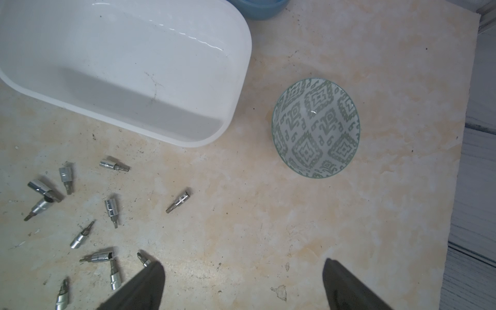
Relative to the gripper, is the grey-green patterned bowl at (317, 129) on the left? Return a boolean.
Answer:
False
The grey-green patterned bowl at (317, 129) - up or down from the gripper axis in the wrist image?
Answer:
Up.
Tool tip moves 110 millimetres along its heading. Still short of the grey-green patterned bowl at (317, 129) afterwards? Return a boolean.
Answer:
True
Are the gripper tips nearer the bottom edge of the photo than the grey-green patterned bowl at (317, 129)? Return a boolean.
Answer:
True.
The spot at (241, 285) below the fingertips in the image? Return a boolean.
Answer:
True.
